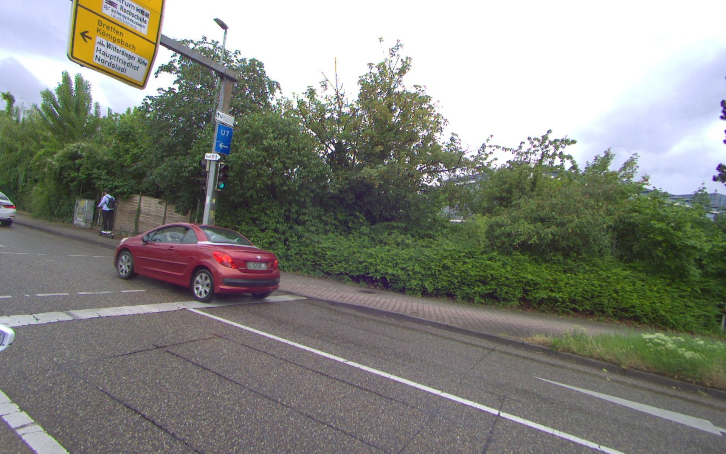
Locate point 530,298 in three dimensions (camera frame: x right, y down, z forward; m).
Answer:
(5.13, 1.83, 11.57)

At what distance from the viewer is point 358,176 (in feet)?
43.8

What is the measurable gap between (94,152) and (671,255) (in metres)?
24.1

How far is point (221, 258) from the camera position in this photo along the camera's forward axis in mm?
6699

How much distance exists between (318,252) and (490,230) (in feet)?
19.1

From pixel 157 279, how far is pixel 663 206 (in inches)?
569

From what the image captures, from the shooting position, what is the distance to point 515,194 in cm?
1485

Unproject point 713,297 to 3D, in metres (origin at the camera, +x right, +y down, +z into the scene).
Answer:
(10.88, 1.82, 11.62)

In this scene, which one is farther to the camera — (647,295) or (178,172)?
(178,172)

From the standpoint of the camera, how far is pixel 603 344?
264 inches

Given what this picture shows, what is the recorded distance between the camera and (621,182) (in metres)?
13.6

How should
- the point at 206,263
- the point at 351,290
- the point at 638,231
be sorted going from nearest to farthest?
1. the point at 206,263
2. the point at 351,290
3. the point at 638,231

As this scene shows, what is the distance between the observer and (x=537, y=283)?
11.6 metres

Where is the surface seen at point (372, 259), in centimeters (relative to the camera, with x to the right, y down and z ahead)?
(25, 68, 1204)

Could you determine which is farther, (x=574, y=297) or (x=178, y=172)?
(x=178, y=172)

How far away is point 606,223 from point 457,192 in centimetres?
710

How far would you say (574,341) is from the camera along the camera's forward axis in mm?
6790

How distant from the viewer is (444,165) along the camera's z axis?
17.2 metres

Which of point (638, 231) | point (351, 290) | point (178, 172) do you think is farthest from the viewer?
point (178, 172)

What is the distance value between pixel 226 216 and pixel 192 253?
699 cm

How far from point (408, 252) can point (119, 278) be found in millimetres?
7881

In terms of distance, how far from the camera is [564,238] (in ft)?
39.2
